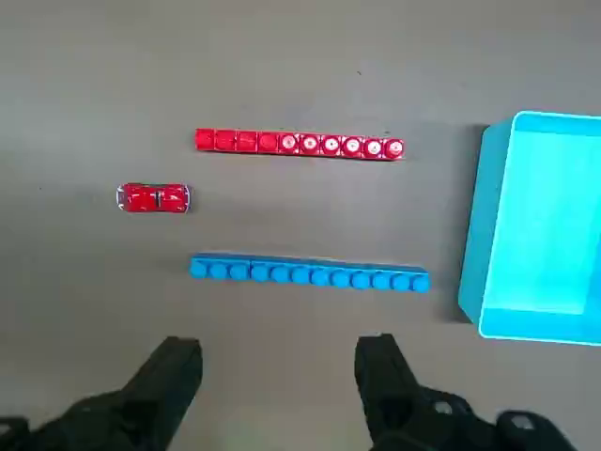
straight-line distance the point at (480, 59) to the small red toy car at pixel (153, 198) (centimetres): 54.8
spatial distance the point at (129, 334) to the point at (494, 25) (centimetres): 77.9
the small red toy car at pixel (153, 198) observed depth (centimetres): 56.1
the point at (276, 87) depth (centimetres): 56.3
depth at the point at (555, 101) (centimetres): 56.3
depth at the point at (494, 25) (centimetres): 54.6
the point at (480, 59) range from camera (centimetres): 55.4
